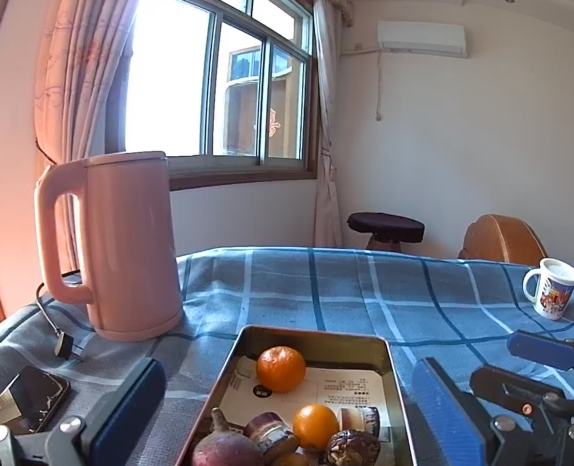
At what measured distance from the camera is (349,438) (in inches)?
6.63

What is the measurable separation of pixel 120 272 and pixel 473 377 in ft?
1.166

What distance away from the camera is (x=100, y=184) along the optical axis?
0.283 metres

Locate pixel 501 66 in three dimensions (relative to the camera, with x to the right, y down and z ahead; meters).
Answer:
(1.833, -1.551, 1.803)

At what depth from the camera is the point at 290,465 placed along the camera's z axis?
15.4cm

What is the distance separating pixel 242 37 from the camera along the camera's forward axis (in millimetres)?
1586

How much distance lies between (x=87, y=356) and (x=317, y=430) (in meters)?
0.276

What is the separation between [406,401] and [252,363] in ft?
0.545

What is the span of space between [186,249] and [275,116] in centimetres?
127.2

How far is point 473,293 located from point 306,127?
7.012 feet

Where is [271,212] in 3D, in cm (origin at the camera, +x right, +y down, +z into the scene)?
(-10.7, -13.7, 201.6)

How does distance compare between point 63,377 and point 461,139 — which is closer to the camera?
point 63,377

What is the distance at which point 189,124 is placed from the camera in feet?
4.599

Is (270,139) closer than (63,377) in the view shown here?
No

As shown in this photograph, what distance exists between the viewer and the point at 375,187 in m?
2.593

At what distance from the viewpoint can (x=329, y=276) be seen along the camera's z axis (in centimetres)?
47.9

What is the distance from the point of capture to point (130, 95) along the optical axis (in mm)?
1045

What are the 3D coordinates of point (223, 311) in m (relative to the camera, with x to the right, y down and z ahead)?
(-0.089, 0.107, 0.397)

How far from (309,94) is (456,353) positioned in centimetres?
239.3

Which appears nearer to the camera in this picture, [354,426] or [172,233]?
[354,426]

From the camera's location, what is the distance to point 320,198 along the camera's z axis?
2572 millimetres

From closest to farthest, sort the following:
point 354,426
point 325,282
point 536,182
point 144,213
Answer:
point 354,426 < point 144,213 < point 325,282 < point 536,182

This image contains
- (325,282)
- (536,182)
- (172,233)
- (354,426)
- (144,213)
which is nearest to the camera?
(354,426)
